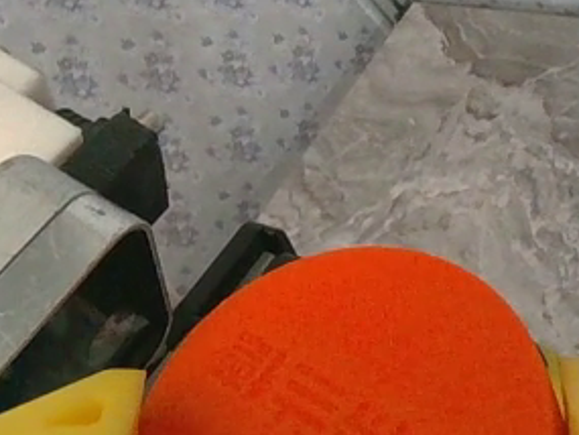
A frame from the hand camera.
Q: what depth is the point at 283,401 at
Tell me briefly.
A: Estimated at 8.5 cm.
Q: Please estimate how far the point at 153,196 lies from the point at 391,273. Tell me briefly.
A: About 5.8 cm, straight-line.
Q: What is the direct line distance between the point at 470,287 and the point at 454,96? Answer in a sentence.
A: They're about 67.7 cm apart.
